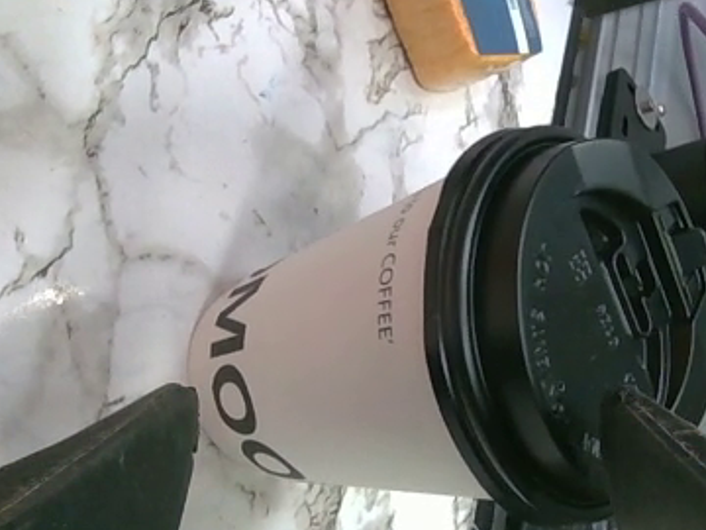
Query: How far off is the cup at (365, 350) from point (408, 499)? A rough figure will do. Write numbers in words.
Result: One hundred thirty-seven millimetres.
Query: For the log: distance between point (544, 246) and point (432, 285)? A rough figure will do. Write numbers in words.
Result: Twenty-three millimetres.
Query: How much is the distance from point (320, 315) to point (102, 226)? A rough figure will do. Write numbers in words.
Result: Seventy-six millimetres.
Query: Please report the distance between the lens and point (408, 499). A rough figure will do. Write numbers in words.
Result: Two hundred eighty millimetres.
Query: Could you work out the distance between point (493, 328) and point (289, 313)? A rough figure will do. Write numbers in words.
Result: Sixty-six millimetres.
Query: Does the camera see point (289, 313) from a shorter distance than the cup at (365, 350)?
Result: No.
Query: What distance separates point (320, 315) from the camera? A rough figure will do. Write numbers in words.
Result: One hundred eighty millimetres.
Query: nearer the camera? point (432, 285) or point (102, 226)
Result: Point (432, 285).
